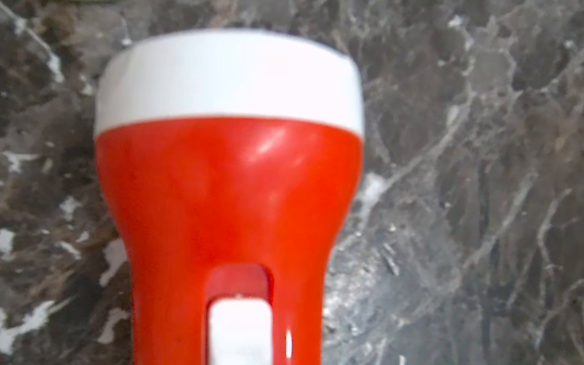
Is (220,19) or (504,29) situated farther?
(504,29)

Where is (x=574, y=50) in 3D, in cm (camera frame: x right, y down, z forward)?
(8.1, -3.4, 15.0)

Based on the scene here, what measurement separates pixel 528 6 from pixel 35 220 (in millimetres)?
147

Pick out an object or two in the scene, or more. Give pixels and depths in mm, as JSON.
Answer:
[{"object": "red flashlight", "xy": [230, 245], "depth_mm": 61}]

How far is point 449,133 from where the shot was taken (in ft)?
0.43

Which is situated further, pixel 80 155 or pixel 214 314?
pixel 80 155

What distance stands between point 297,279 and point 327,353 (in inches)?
2.01

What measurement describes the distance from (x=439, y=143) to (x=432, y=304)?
1.63 inches

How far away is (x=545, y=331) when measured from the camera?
13.1 centimetres

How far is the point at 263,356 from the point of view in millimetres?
61

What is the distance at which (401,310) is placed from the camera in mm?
117

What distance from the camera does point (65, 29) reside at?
0.10 metres

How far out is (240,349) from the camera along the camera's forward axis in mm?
60

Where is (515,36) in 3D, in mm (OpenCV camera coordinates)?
(62, -37, 144)

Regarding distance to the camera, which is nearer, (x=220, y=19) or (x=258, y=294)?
(x=258, y=294)

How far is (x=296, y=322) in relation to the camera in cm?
6.5

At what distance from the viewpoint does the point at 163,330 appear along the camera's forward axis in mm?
60

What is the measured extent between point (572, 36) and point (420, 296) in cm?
8.8
